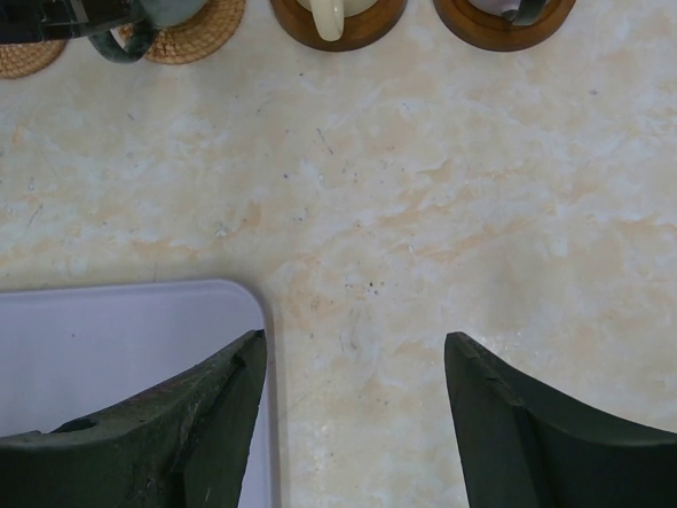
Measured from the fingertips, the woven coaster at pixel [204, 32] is 0.31 m away.
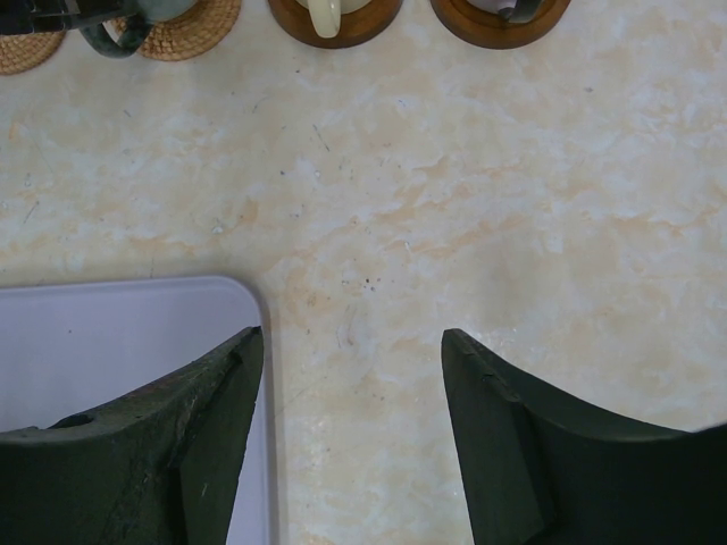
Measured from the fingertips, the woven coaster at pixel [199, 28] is 0.31 m away.
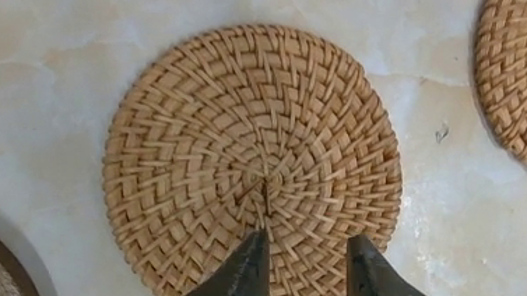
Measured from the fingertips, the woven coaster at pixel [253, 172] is 0.04 m away.
